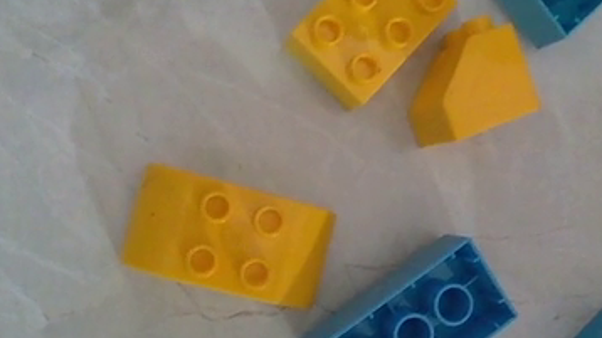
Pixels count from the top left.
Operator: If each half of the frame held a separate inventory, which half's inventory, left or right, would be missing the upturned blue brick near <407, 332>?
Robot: Left.
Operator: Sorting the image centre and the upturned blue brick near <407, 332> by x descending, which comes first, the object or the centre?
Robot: The object.
